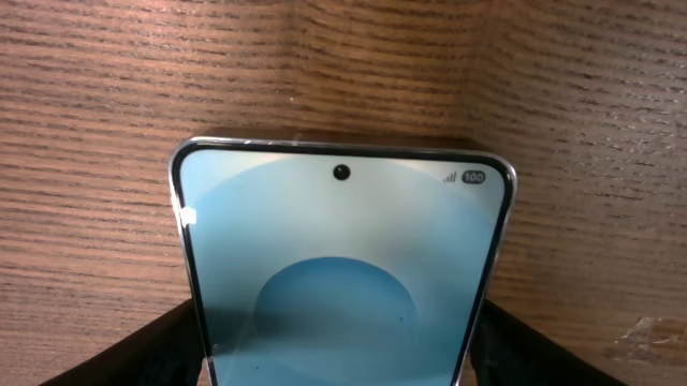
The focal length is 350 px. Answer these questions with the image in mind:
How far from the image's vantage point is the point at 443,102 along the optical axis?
73 millimetres

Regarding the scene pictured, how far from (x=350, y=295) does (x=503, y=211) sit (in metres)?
0.04

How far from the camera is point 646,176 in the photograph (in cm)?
8.0

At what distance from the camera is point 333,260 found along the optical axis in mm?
77

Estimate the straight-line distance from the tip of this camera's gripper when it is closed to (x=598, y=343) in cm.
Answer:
7.8

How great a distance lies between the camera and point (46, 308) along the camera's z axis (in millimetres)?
98

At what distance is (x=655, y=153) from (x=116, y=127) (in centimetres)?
12.0

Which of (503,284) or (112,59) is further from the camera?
(503,284)

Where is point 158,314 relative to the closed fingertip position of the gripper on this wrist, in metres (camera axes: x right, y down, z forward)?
(-0.052, 0.001, 0.003)

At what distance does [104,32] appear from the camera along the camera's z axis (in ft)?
0.22

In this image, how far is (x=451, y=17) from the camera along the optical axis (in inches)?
2.60

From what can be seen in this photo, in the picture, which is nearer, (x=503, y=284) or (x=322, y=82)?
(x=322, y=82)

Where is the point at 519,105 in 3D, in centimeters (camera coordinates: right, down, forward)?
(3.7, -1.9, 7.3)

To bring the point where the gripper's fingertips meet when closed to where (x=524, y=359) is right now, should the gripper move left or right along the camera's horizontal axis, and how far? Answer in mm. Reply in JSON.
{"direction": "right", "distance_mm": 37}

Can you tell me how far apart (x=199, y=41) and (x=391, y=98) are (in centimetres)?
4.0

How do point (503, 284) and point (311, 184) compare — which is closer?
point (311, 184)

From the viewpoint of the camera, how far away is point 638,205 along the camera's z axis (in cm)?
8.3

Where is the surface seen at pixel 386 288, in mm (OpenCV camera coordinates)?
(10, 22, 81)

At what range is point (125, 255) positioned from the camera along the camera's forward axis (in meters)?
0.09

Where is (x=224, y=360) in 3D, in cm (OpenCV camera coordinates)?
(-3.1, 4.4, 9.1)

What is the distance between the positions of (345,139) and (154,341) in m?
0.06

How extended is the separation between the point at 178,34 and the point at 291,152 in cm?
3.2

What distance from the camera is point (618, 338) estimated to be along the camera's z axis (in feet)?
0.33

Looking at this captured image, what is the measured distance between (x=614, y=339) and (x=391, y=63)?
10.4cm
